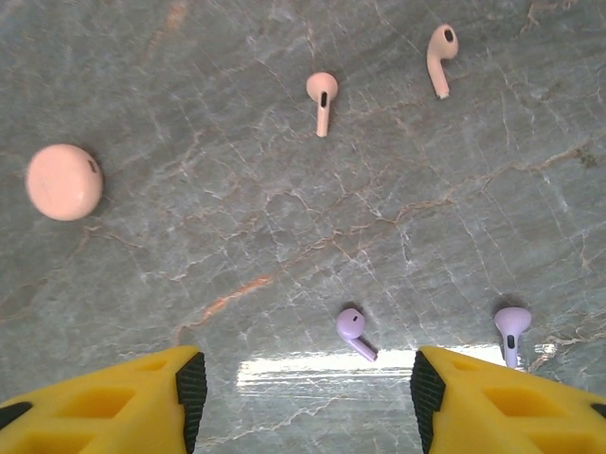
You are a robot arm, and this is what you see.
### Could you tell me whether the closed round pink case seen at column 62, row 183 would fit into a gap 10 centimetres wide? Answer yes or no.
yes

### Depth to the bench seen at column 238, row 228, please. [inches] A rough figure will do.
9 inches

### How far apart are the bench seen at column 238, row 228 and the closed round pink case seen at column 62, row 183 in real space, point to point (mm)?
115 millimetres

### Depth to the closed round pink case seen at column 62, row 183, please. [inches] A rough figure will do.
9 inches

